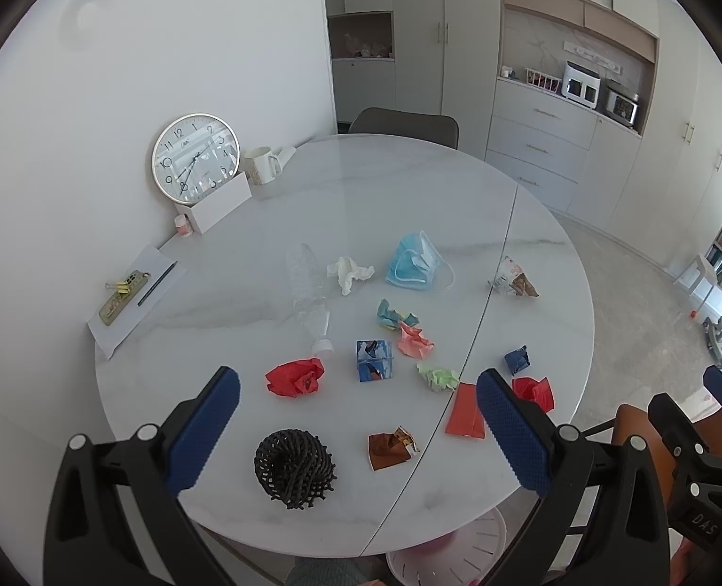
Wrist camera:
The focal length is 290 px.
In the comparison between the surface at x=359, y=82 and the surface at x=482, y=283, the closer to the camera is the surface at x=482, y=283.
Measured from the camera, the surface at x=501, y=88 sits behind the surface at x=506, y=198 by 0.745 m.
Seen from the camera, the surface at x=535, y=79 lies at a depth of 1.339 m.
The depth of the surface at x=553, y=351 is 0.416 m.
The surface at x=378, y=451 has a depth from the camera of 0.334 m.
